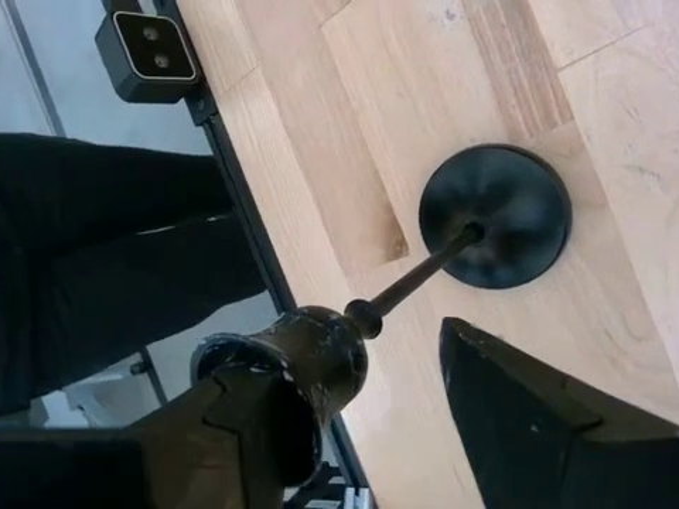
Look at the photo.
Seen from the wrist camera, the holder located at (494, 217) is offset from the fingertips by 6.5 centimeters to the right.
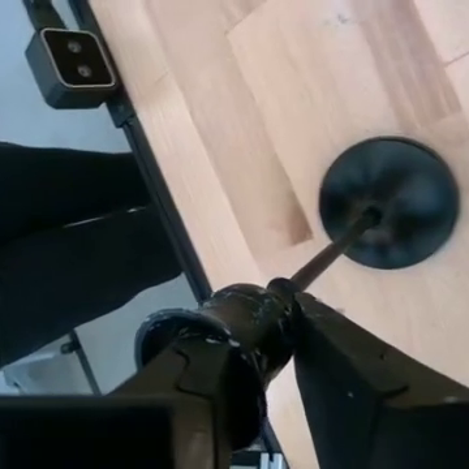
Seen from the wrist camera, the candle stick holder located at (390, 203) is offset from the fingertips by 7.1 centimeters to the right.
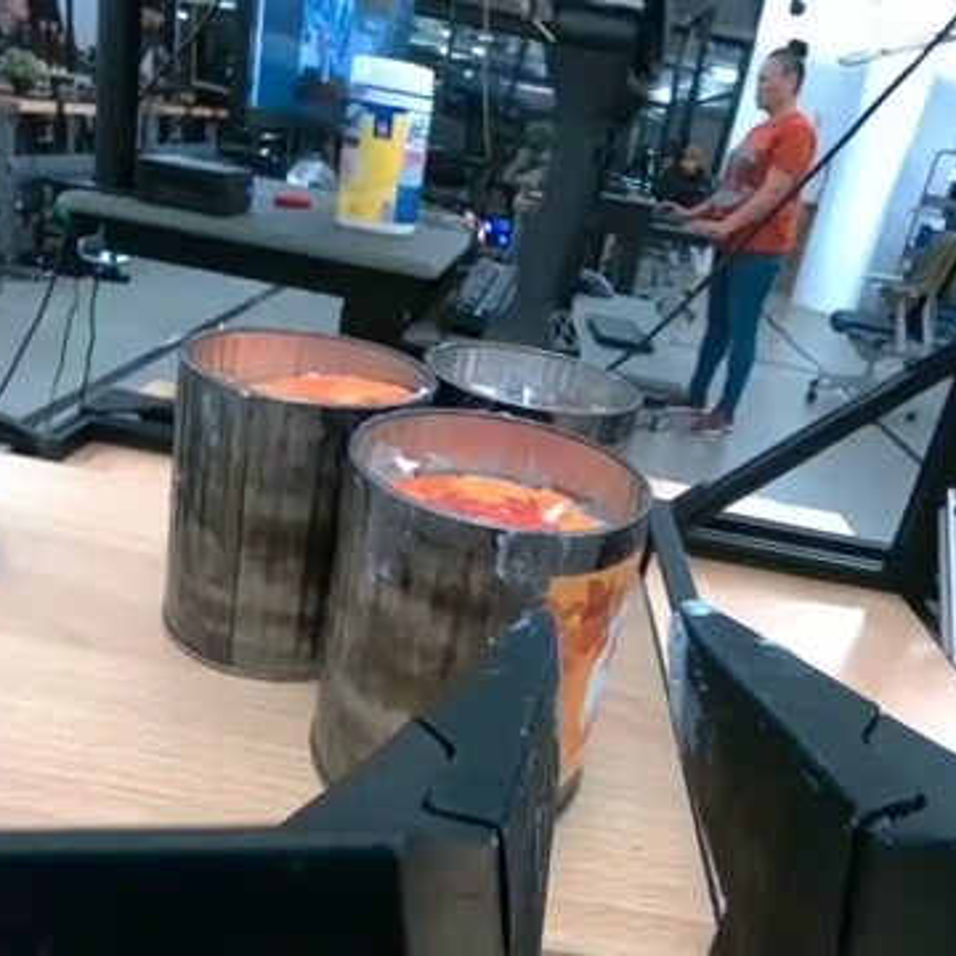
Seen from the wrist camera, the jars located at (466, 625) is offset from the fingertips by 2.3 centimeters to the left.
